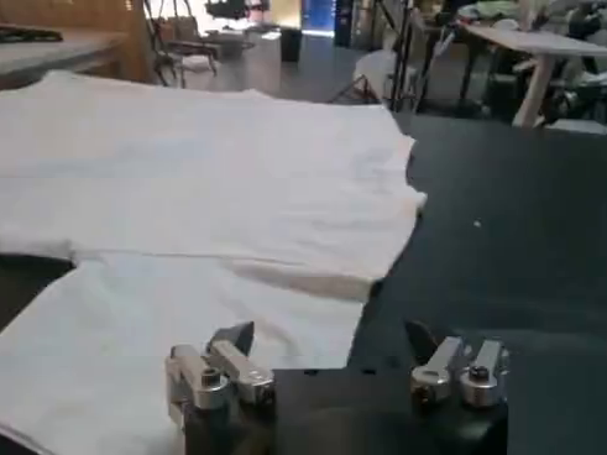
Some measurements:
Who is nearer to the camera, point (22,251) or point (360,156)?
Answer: It's point (22,251).
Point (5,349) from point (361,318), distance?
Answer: Approximately 198 mm.
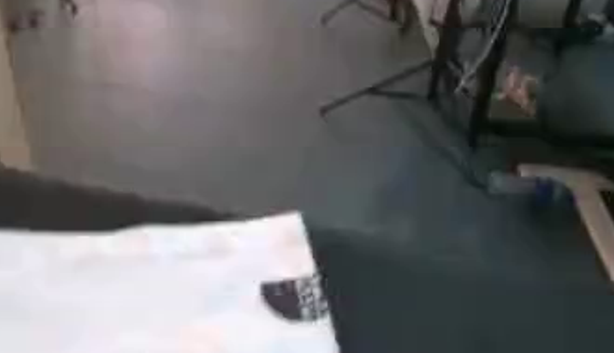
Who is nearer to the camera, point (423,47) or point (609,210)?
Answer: It's point (609,210).
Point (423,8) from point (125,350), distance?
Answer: Approximately 2713 mm.
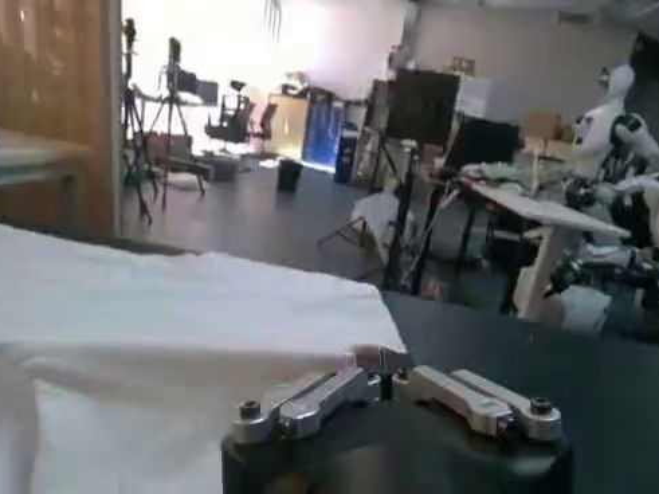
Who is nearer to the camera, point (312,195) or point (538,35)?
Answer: It's point (312,195).
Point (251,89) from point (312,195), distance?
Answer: Approximately 2259 mm.
